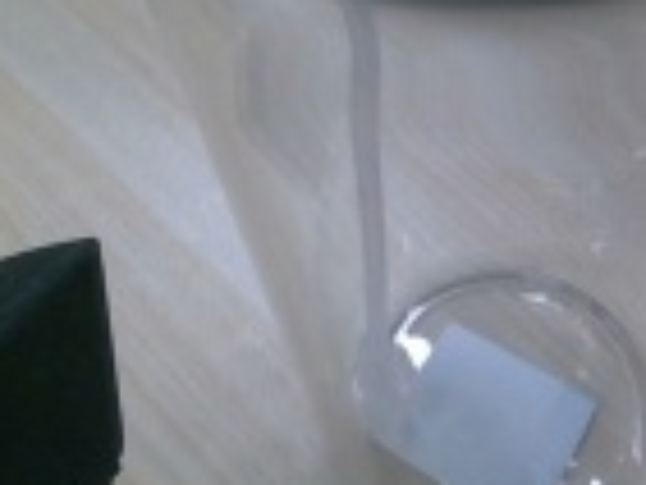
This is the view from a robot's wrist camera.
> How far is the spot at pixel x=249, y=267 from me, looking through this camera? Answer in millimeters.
It's 191 mm away.
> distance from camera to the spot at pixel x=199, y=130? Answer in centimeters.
Its depth is about 21.1 cm.
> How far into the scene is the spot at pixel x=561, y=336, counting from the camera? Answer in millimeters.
Depth: 172 mm.
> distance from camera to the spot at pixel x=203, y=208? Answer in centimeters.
About 20.0 cm.
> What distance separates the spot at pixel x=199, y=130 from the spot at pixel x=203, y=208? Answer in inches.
It's about 0.8 in.
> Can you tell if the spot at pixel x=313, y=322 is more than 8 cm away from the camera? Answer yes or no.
Yes
